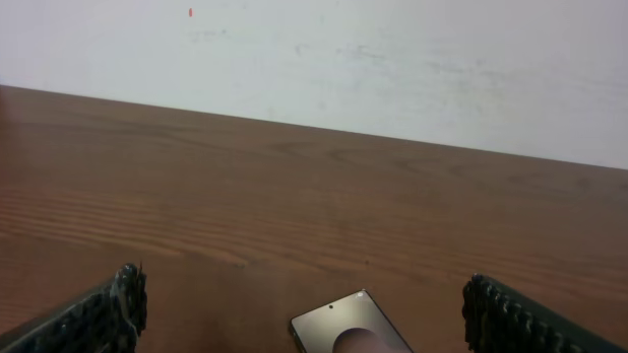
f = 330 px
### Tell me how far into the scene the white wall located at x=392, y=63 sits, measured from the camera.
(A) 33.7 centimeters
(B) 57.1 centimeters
(B) 57.1 centimeters

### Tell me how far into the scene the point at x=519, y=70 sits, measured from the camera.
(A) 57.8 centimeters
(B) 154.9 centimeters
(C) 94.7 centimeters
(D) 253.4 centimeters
(A) 57.8 centimeters

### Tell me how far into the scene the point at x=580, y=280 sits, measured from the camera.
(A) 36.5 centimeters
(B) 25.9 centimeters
(A) 36.5 centimeters

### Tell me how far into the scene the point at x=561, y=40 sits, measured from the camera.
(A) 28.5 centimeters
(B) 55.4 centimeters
(B) 55.4 centimeters

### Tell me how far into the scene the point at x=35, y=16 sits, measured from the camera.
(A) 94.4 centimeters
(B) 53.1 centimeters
(B) 53.1 centimeters

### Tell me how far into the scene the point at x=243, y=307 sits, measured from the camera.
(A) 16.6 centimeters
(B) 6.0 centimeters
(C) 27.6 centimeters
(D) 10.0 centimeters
(C) 27.6 centimeters

